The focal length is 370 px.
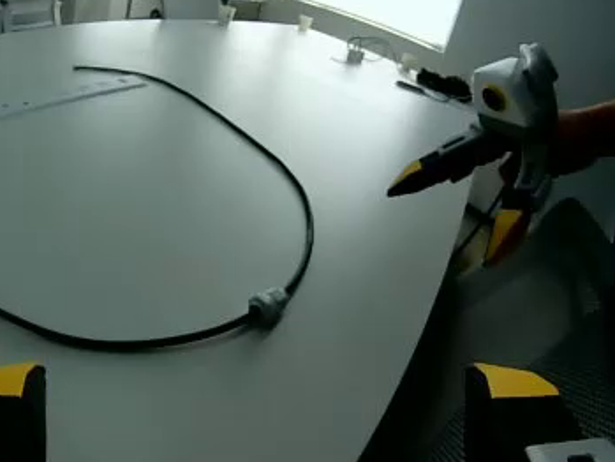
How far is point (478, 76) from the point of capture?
1.001 ft

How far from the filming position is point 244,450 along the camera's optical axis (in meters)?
0.205

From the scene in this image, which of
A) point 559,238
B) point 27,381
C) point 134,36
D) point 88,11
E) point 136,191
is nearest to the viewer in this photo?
point 27,381

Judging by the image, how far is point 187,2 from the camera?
134.1 cm

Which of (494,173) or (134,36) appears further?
(494,173)

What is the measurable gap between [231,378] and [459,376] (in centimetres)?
18.6

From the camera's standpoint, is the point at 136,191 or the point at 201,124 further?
the point at 201,124

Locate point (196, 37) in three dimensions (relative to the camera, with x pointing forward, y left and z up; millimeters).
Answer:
(1021, 335, 606)

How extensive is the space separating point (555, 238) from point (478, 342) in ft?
0.408

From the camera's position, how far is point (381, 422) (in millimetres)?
264

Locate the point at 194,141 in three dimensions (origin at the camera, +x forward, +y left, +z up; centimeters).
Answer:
(48.5, 15.3, 12.2)

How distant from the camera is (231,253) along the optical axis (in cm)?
34.2

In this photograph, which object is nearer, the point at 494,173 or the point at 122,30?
the point at 122,30

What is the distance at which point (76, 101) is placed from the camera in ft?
1.574

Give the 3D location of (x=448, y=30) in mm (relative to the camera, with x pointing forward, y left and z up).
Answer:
(2159, -1008, 1324)

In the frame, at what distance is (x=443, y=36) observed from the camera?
219.8 cm

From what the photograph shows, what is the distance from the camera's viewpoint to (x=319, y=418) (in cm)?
24.1

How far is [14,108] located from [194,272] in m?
0.416

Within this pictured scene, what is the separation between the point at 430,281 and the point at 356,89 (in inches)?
30.32

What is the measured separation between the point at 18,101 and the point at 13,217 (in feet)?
0.997

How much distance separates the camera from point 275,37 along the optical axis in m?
1.371

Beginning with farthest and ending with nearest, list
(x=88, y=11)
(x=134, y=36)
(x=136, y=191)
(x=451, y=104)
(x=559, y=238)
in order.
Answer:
(x=88, y=11) → (x=451, y=104) → (x=134, y=36) → (x=136, y=191) → (x=559, y=238)

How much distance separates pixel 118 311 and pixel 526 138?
0.376 metres
